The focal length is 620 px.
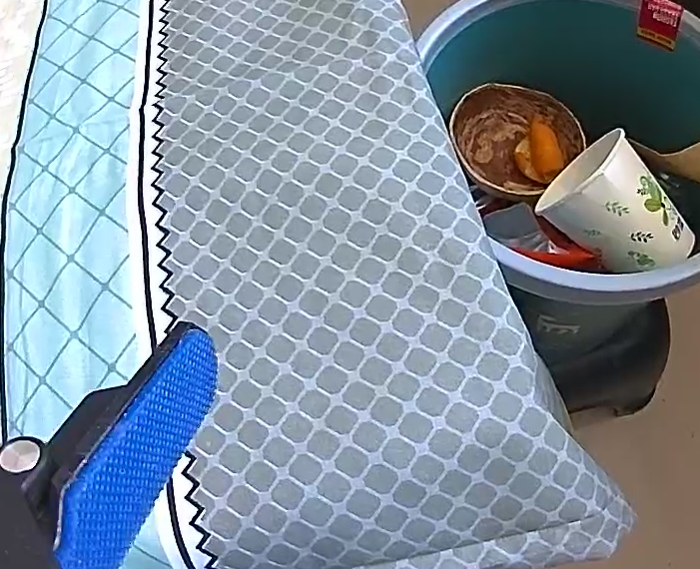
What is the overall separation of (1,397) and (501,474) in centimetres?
21.6

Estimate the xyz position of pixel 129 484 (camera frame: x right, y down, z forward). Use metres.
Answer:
(-0.035, 0.032, 0.088)

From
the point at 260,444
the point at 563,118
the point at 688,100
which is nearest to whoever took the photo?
the point at 260,444

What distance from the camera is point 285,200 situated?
0.859 ft

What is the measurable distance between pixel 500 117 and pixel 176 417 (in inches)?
15.71

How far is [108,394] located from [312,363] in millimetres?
144

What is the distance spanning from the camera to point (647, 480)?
0.634m

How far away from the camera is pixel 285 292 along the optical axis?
0.249 m

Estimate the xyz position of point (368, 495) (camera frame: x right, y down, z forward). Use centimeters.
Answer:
(0.4, 7.7, 21.5)

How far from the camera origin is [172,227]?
267mm

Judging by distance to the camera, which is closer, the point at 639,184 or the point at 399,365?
the point at 399,365

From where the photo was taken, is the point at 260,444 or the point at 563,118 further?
the point at 563,118

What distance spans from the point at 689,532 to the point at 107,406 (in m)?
0.718

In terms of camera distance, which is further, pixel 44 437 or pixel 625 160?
pixel 625 160

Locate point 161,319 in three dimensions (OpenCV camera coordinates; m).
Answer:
(-0.079, 0.017, 0.251)

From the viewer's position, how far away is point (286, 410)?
230 millimetres

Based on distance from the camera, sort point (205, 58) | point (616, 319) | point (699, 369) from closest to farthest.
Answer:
point (205, 58)
point (616, 319)
point (699, 369)

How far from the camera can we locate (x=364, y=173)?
0.259 meters

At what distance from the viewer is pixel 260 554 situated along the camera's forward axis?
0.214 metres

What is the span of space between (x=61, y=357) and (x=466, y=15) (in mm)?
312

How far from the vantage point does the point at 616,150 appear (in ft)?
0.998

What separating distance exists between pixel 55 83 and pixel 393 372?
0.821 ft

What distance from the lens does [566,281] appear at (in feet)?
0.937
